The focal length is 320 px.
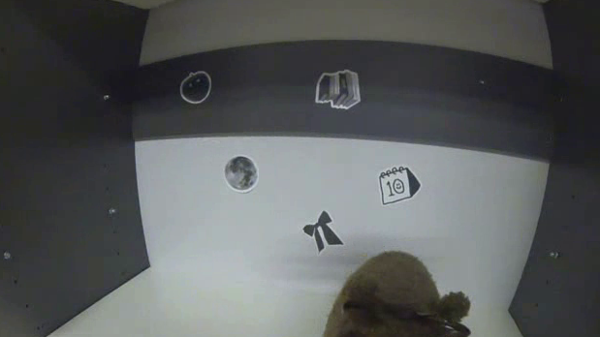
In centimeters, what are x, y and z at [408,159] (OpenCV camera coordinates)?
(10.9, -1.4, 30.5)

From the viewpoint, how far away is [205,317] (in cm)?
28.9

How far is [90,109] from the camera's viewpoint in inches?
11.90

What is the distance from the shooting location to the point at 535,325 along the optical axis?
0.669 feet

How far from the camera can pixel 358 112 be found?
1.035ft

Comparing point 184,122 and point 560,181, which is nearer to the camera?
point 560,181

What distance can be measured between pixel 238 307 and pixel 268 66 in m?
0.311

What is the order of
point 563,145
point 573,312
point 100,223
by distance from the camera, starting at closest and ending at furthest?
point 573,312 < point 563,145 < point 100,223

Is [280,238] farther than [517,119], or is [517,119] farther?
[280,238]

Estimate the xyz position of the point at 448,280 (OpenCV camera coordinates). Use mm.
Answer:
(168, 136, 299)

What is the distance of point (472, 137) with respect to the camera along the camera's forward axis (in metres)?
0.285

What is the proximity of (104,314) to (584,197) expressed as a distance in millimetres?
507

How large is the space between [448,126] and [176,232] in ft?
1.171

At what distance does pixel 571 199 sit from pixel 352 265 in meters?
0.249

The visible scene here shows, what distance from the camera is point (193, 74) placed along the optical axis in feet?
1.177

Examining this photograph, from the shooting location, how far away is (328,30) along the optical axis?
0.315 metres

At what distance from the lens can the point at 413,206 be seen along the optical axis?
30.7 cm

